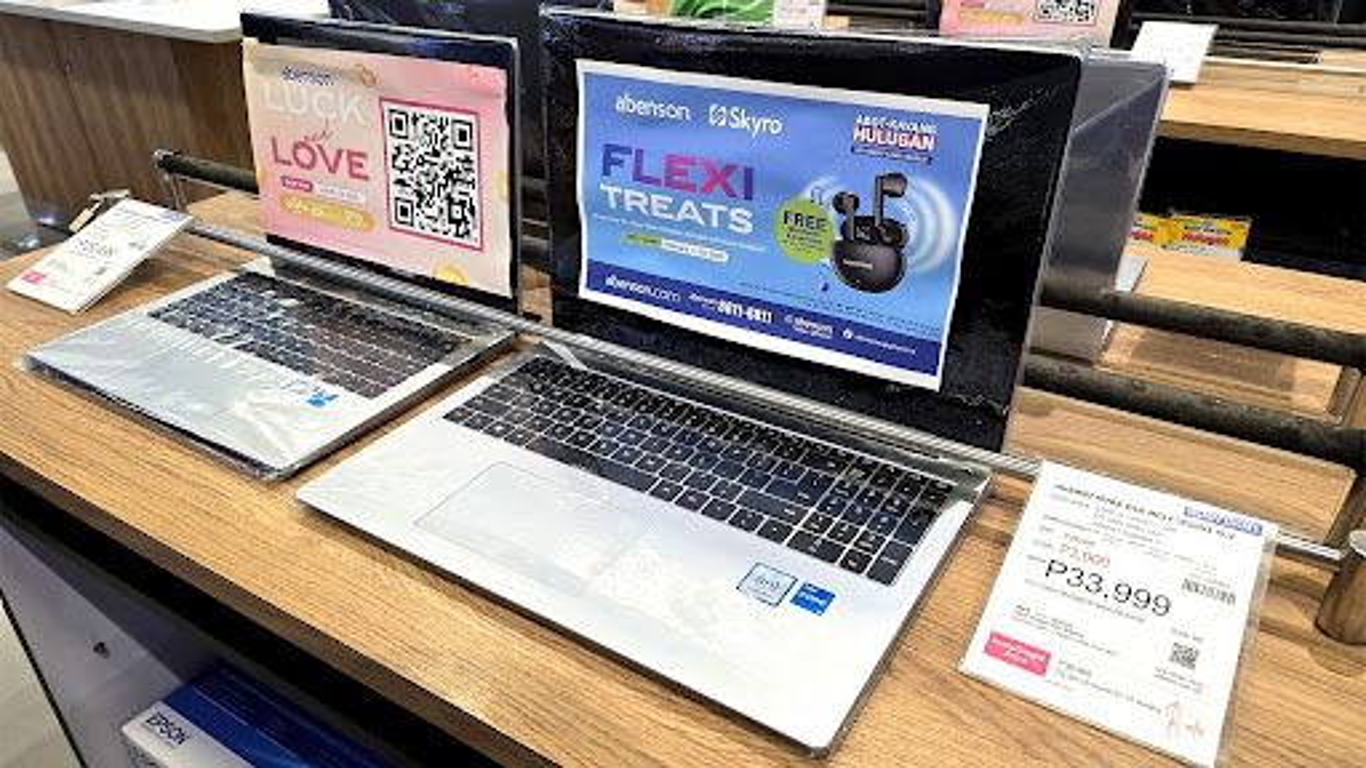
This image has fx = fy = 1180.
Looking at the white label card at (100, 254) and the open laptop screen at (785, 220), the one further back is the white label card.
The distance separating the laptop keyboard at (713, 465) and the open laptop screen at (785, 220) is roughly 15.9 cm.
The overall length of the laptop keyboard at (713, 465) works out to 29.6 cm.
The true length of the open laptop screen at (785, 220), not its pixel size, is 30.6 cm.
